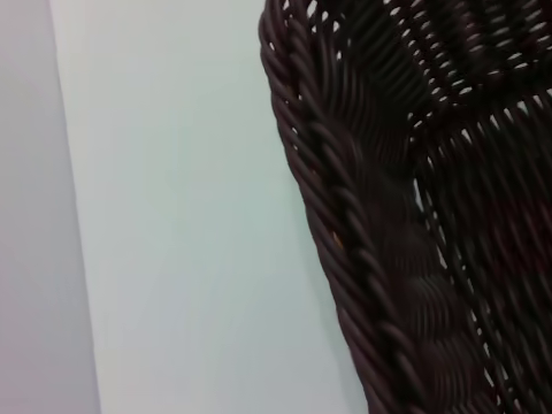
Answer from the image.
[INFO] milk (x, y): Milk not found.
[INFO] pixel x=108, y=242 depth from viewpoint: 419 mm.
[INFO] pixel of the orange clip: Not found.
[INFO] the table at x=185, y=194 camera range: 412 mm.
